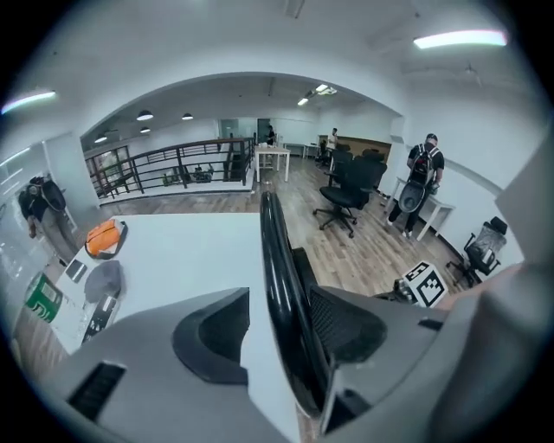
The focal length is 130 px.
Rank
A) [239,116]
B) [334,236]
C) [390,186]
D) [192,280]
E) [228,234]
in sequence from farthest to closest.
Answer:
1. [239,116]
2. [390,186]
3. [334,236]
4. [228,234]
5. [192,280]

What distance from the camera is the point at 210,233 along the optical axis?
0.415m

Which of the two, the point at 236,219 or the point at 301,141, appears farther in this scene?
the point at 301,141

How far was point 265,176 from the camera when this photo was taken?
352.9 cm

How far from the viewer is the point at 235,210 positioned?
1.990 m

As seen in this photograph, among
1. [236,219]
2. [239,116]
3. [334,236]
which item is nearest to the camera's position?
[236,219]

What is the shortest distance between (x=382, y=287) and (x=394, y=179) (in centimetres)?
309.1

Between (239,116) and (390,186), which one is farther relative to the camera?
(239,116)

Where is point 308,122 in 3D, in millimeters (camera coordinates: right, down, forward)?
(1371, -4528, 4974)

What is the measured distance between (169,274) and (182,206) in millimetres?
2321

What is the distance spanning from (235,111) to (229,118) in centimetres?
32.9

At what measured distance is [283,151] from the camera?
2793mm

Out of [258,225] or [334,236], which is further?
[334,236]

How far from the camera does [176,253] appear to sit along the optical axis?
33.3cm

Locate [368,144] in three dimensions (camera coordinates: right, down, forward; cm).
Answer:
(286.3, -250.3, 330.4)

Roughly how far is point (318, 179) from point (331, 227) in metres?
2.286

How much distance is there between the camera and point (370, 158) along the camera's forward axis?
1469mm

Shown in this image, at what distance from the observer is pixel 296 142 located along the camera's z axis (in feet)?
17.701

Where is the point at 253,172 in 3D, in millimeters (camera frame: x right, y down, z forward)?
(-694, -1394, 3470)

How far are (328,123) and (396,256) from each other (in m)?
6.393

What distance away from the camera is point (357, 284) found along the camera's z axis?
1.043 metres

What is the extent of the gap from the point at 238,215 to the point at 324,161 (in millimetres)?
5638

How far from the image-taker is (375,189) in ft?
10.712
